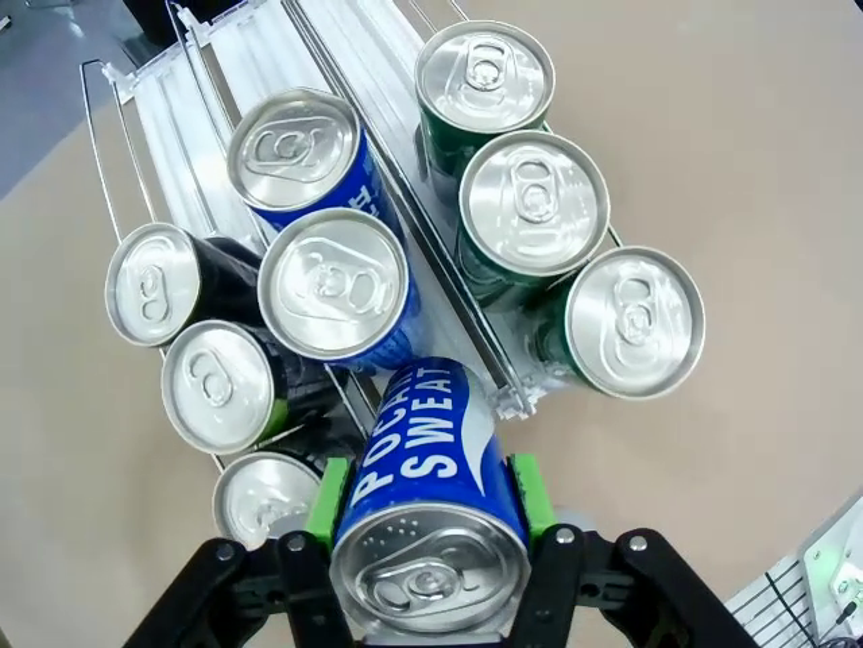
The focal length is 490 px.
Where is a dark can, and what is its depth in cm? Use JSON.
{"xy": [169, 282], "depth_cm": 18.1}
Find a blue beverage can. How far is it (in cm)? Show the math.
Location: (337, 286)
Endpoints: (328, 210), (347, 367)
Apparent size = √((347 − 328)² + (367 − 210)²) = 158 px
True size ≈ 5.3 cm
Distance from the camera = focal length × true size ÷ apparent size = 490 × 5.3 ÷ 158 = 16.4 cm
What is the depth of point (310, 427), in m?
0.22
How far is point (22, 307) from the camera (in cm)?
31.4
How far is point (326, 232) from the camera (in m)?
0.16
